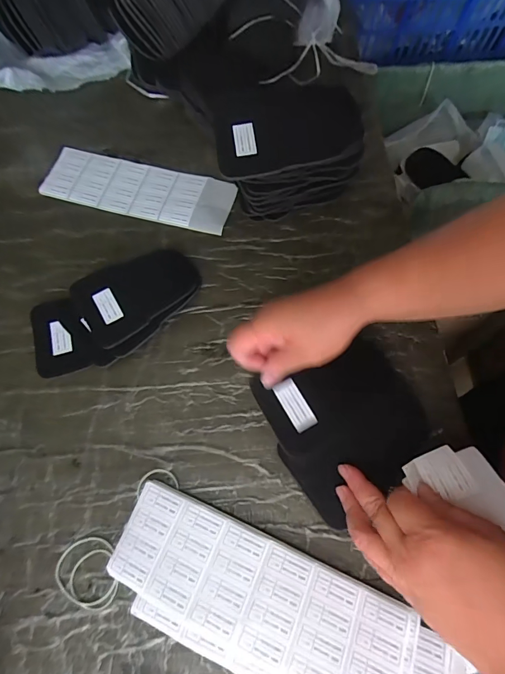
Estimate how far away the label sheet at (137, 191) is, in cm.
51.2
